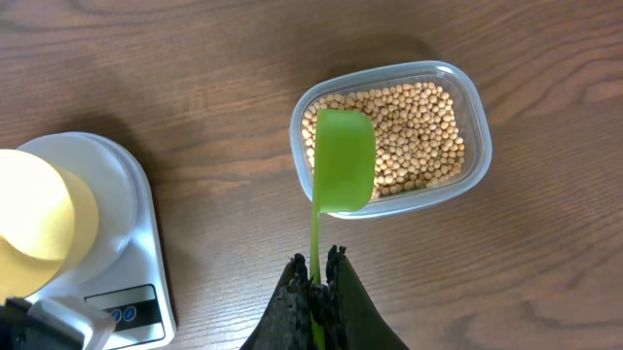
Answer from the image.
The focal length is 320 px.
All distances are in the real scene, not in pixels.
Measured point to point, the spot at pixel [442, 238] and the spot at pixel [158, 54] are 35.8 cm apart.
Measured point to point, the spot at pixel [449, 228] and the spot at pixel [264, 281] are 19.5 cm apart.
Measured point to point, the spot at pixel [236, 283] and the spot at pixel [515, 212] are 29.4 cm apart.
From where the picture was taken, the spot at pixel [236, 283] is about 31.6 cm away.
